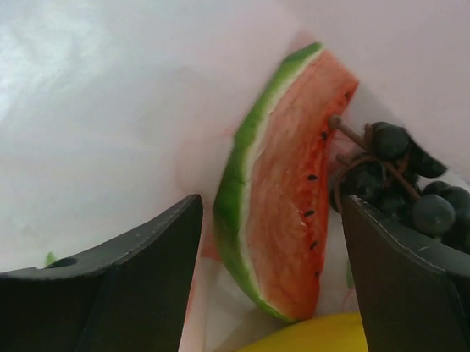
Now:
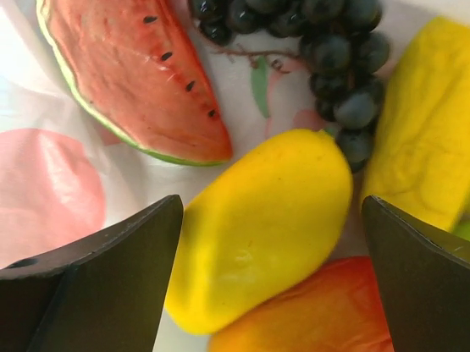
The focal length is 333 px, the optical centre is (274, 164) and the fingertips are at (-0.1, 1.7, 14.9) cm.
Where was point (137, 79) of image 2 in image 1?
[282, 229]
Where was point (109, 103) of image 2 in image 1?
[260, 250]
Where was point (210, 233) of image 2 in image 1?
out of view
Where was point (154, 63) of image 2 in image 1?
[299, 218]
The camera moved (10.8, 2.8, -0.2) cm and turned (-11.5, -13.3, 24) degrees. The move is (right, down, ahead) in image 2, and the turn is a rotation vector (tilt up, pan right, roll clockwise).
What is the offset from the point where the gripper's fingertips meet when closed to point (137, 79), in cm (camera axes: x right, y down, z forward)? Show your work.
Match in image 1: (282, 229)
Lens distortion: small
Without the rotation = (282, 229) rotated by (11.5, 13.3, -24) degrees = (371, 139)
Parallax in x = 371 - 137 = 234 px
Pixels from centre = 371 - 274 = 97 px
Depth = (focal length × move right - pixels from centre × move ahead) / parallax = (333 × 10.8 - 97 × (-0.2)) / 234 = (3596.4 - (-19.4)) / 234 = 3615.8 / 234 = 15.5 cm
Right of the camera = (x - centre x) × depth / focal length = (137 - 274) × 15.5 / 333 = -6.4 cm
Down from the camera = (y - centre y) × depth / focal length = (79 - 164) × 15.5 / 333 = -4.0 cm
From the fingertips = (right, down, depth) - fingertips = (-6.4, -4.0, 15.5) - (-0.1, 1.7, 14.9) = (-6.3, -5.7, 0.6) cm
Is that point where the fingertips would close? no
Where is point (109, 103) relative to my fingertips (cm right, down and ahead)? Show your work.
Match in image 1: (260, 250)
Lens distortion: small
Without the rotation = (260, 250) rotated by (11.5, 13.3, -24) degrees = (358, 167)
Parallax in x = 358 - 109 = 249 px
Pixels from centre = 358 - 274 = 84 px
Depth = (focal length × move right - pixels from centre × move ahead) / parallax = (333 × 10.8 - 84 × (-0.2)) / 249 = (3596.4 - (-16.8)) / 249 = 3613.2 / 249 = 14.5 cm
Right of the camera = (x - centre x) × depth / focal length = (109 - 274) × 14.5 / 333 = -7.2 cm
Down from the camera = (y - centre y) × depth / focal length = (103 - 164) × 14.5 / 333 = -2.7 cm
From the fingertips = (right, down, depth) - fingertips = (-7.2, -2.7, 14.5) - (-0.1, 1.7, 14.9) = (-7.1, -4.4, -0.4) cm
Is that point where the fingertips would close? no
